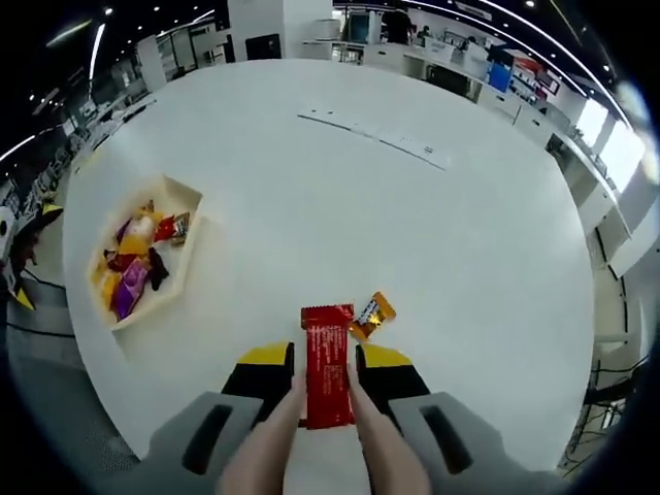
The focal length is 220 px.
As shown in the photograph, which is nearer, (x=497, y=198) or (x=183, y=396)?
(x=183, y=396)

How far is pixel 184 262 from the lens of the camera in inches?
7.07

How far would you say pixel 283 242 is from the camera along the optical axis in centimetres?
21.8

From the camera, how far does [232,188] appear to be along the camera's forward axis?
0.261m

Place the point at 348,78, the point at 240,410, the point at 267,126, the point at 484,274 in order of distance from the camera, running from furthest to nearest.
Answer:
the point at 348,78
the point at 267,126
the point at 484,274
the point at 240,410

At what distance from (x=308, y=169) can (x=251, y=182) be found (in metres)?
0.079

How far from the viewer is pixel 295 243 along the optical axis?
0.715 ft

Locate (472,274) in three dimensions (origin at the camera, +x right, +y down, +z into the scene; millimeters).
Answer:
(160, 27, 200)

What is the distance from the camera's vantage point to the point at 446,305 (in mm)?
184

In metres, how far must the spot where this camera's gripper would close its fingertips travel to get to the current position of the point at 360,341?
0.049

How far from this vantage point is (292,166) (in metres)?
0.280

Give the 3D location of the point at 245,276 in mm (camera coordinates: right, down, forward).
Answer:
(-78, 26, 199)

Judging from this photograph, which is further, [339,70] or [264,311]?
[339,70]

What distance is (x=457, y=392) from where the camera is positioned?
140 mm

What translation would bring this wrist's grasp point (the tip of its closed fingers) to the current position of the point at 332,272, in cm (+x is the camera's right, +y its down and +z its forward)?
(-0.6, -3.4, 7.5)

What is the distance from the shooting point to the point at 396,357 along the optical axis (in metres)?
0.087

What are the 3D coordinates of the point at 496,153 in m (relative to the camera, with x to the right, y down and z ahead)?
(0.381, -0.219, 0.344)

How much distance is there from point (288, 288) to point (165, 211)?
20.9 cm

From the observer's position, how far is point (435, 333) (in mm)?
171

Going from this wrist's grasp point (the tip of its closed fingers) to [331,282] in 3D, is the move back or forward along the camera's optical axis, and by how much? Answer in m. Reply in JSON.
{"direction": "forward", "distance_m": 0.070}

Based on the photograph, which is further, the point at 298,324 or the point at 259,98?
the point at 259,98

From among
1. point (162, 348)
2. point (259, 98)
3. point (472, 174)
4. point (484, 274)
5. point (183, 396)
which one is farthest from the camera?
point (259, 98)

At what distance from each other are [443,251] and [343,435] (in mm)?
206

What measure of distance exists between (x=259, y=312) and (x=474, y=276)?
224mm

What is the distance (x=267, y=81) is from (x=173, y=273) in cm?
65.5

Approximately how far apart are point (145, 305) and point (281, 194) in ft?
0.684

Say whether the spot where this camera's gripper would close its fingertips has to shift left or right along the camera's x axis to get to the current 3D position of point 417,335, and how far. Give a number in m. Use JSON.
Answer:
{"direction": "right", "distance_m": 0.068}
